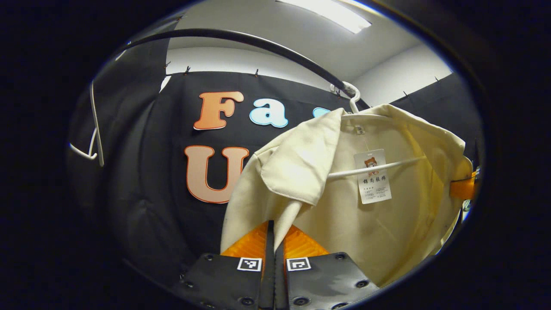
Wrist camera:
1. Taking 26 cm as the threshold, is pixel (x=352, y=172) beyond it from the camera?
No.
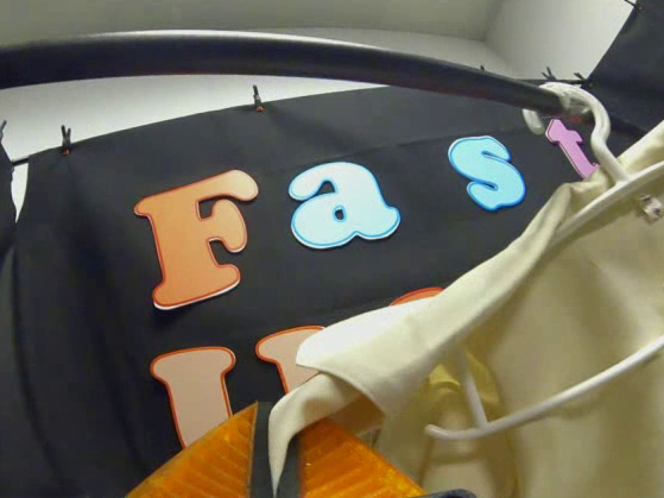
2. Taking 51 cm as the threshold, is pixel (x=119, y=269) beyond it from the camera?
Yes.
